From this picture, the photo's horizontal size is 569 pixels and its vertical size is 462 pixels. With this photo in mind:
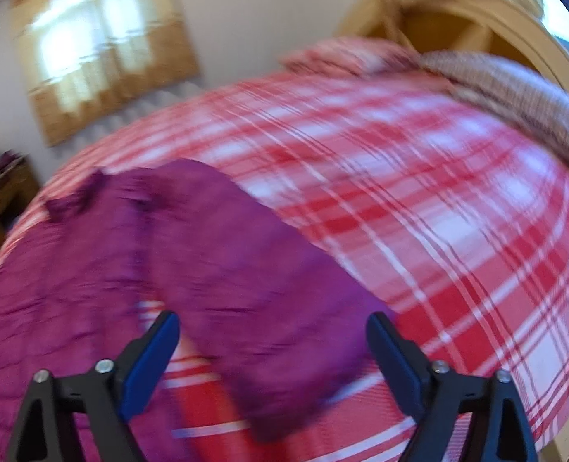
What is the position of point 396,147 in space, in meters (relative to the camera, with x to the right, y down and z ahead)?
(0.178, -0.134, 0.364)

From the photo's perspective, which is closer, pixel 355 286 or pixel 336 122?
pixel 355 286

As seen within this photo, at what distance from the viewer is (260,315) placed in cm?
17.5

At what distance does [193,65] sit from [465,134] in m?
1.980

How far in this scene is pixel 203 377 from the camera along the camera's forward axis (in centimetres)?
15.6

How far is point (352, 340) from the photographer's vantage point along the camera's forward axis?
0.149 meters

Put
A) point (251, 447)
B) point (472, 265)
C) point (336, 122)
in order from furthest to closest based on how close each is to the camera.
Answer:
point (336, 122)
point (472, 265)
point (251, 447)

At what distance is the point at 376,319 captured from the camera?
0.317 feet

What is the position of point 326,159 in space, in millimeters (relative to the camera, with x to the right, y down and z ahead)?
(61, -104, 360)

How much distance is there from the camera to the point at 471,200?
24.8cm

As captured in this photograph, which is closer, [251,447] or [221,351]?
[251,447]

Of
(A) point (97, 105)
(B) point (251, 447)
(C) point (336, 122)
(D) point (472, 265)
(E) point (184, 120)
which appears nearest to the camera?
(B) point (251, 447)

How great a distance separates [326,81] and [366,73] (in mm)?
171

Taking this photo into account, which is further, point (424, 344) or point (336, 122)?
point (336, 122)

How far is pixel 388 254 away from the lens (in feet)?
0.706

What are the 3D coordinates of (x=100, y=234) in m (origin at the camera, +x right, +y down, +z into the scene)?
(-0.244, 0.001, 0.276)

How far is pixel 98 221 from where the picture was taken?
11.88 inches

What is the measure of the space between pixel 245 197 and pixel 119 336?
188mm

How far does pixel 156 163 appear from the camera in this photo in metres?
0.497

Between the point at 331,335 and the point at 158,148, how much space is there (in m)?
0.621

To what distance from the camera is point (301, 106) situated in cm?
59.1

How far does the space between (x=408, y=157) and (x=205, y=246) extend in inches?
11.99

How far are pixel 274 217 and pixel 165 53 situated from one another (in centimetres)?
207.2
